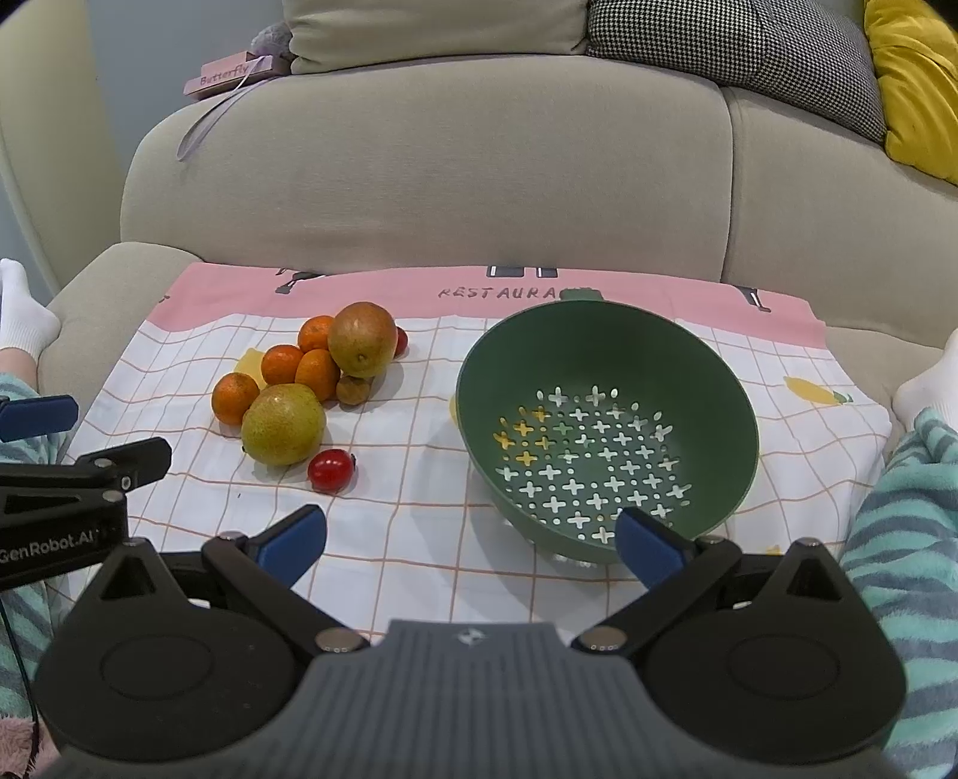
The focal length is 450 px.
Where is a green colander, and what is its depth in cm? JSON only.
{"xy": [590, 407], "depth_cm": 35.9}
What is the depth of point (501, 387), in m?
0.310
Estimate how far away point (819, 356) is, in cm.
40.4
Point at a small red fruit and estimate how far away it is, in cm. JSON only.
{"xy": [330, 469], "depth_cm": 31.0}
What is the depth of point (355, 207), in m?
0.522
